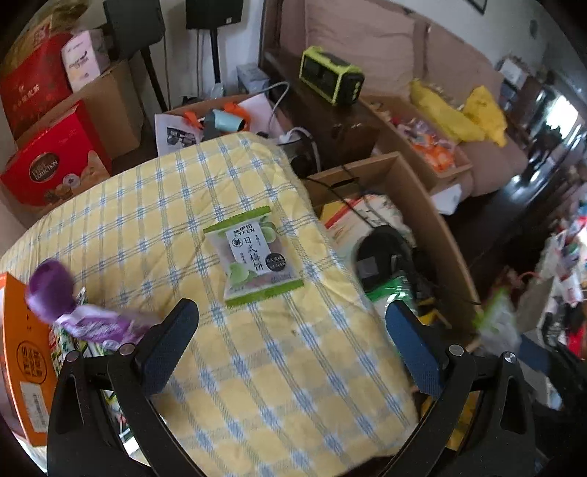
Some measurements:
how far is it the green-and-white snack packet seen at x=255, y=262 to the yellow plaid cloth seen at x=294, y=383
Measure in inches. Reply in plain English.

The estimated distance from the yellow plaid cloth seen at x=294, y=383 to the green-and-white snack packet seen at x=255, y=262 is 4.0 in.

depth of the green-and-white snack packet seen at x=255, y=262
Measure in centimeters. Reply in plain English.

The distance from the camera to the green-and-white snack packet seen at x=255, y=262 is 17.9 cm.

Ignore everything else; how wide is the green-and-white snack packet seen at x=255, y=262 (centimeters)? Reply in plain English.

Edge to edge, the green-and-white snack packet seen at x=255, y=262 spans 5.4 cm.

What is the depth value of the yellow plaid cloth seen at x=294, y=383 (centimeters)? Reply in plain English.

Looking through the camera, the yellow plaid cloth seen at x=294, y=383 is about 14.6 cm away.

